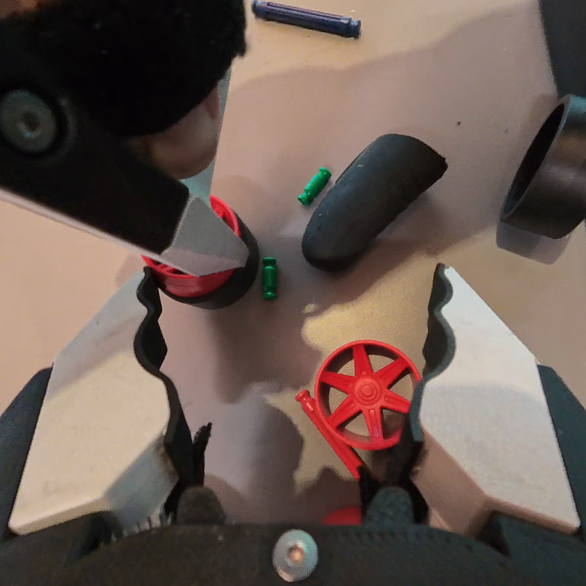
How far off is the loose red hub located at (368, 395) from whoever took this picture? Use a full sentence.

From where the picture was taken, the loose red hub located at (368, 395) is about 13.5 centimetres away.

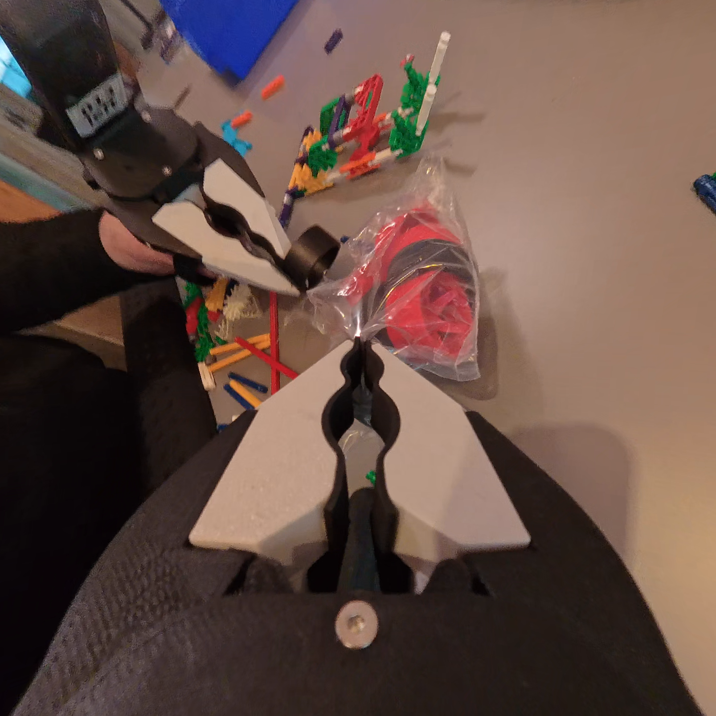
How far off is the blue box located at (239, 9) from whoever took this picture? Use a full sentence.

From where the picture was taken, the blue box located at (239, 9) is about 50.1 centimetres away.

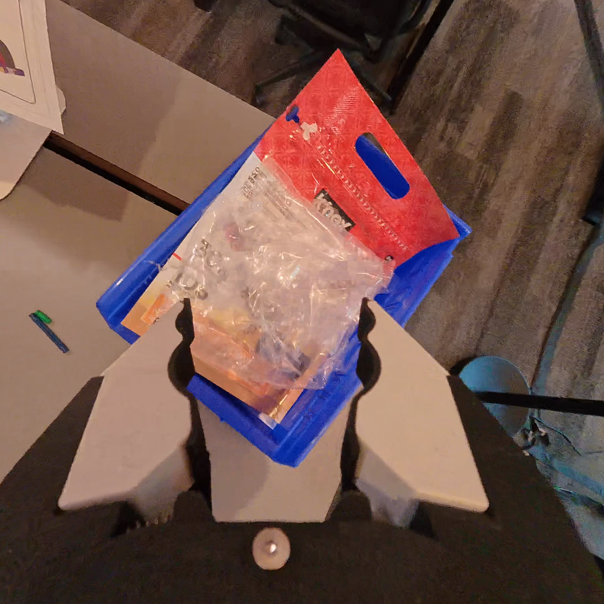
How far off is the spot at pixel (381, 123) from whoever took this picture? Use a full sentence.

From where the picture was taken, the spot at pixel (381, 123) is about 31.1 centimetres away.

